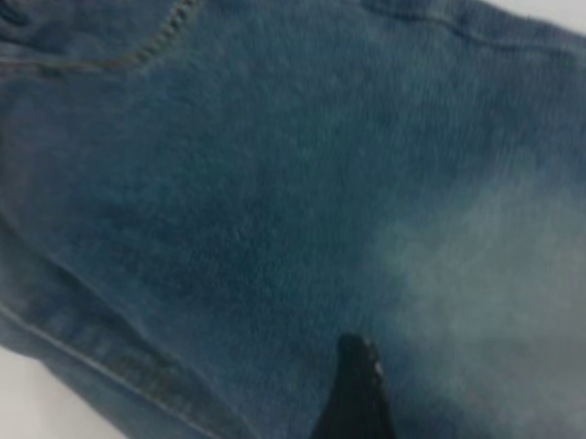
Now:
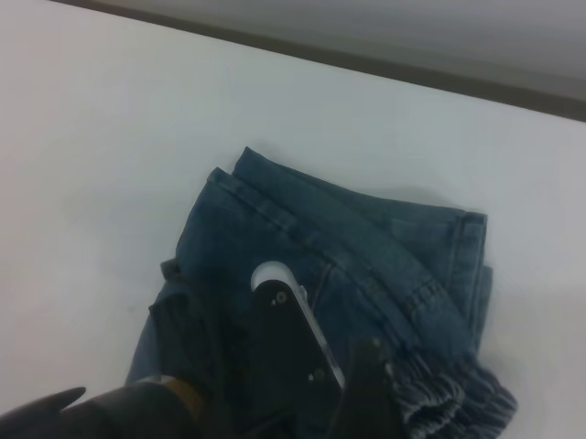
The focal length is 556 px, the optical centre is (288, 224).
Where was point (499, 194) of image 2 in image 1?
out of view
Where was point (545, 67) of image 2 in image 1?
out of view
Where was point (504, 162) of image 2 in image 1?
out of view
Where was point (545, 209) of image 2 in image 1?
out of view
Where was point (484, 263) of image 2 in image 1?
out of view
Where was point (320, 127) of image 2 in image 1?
out of view
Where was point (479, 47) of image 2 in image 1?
out of view
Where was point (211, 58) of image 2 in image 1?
out of view
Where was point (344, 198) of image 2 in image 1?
out of view
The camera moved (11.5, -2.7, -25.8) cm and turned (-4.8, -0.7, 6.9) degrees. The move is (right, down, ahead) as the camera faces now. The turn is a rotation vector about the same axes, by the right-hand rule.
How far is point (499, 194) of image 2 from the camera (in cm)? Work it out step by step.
In image 1: out of view, so can't triangulate
Depth ≈ 44.4 cm
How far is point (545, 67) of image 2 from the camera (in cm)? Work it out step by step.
In image 1: out of view, so can't triangulate
Depth ≈ 50.2 cm
